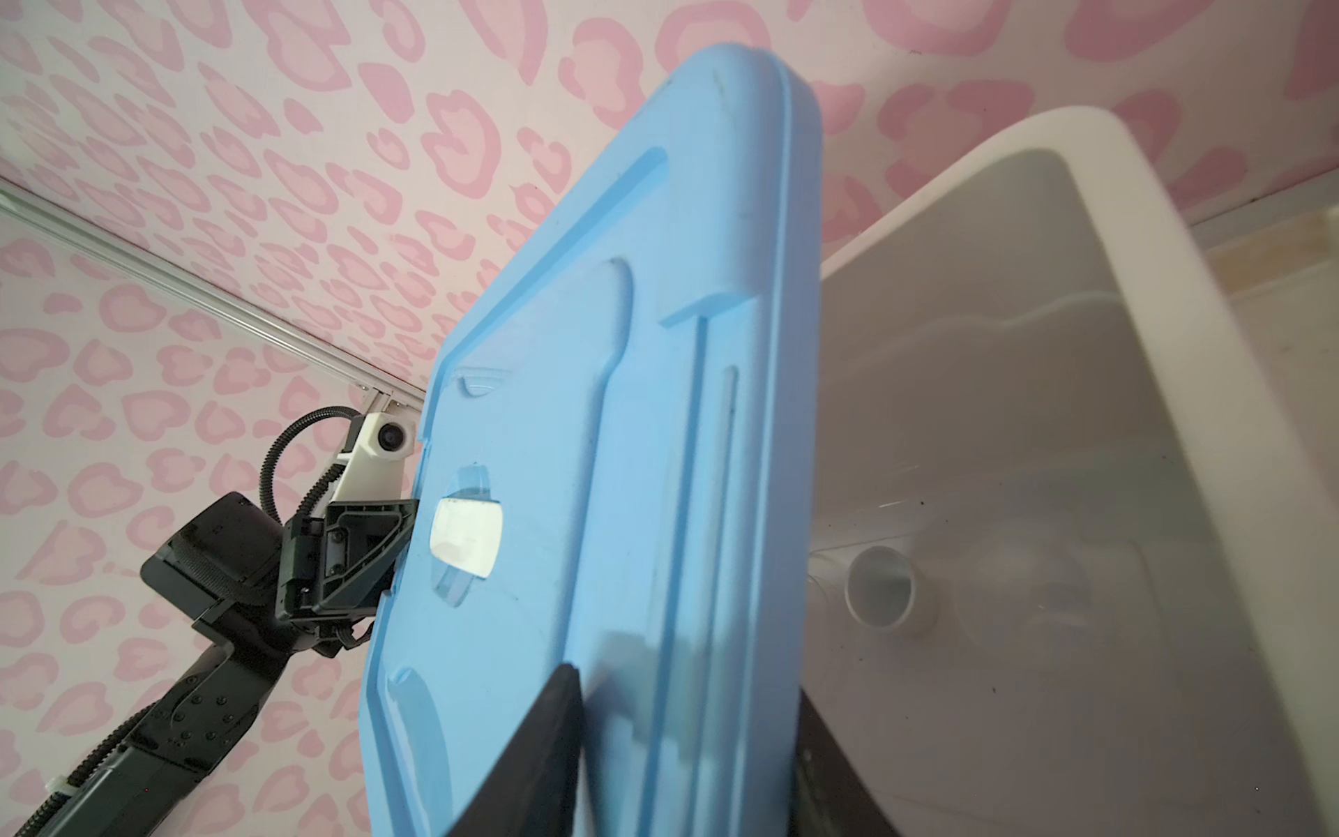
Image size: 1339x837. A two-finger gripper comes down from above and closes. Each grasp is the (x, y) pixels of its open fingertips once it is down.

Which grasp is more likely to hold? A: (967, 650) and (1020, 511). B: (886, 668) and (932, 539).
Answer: B

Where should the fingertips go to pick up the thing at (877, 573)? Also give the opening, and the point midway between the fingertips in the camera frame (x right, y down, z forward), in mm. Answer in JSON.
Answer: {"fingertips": [[887, 657], [930, 549]], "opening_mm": 65, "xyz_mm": [146, 103, 280]}

